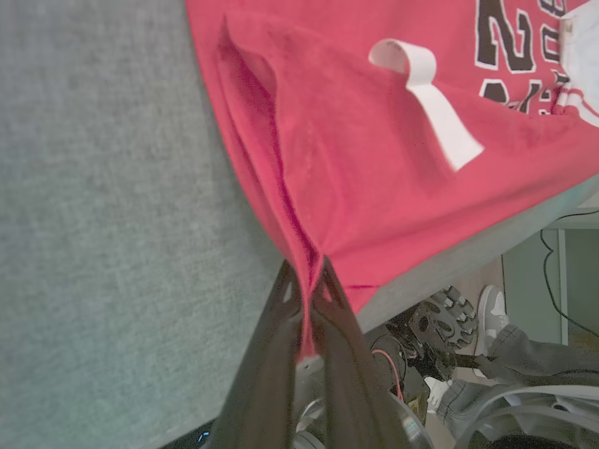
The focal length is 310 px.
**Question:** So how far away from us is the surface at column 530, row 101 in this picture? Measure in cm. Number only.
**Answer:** 21.9

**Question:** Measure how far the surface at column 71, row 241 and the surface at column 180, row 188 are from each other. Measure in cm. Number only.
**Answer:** 3.3

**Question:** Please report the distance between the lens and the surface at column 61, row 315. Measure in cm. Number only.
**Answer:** 8.2

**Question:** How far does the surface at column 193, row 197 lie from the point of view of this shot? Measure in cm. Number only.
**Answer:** 9.9

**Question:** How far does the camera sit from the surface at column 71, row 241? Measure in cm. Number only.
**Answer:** 8.2

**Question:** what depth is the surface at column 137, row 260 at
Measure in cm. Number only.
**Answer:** 9.2

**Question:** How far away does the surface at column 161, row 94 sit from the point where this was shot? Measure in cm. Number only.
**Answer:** 9.2

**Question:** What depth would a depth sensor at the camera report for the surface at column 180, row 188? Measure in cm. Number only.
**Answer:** 9.7

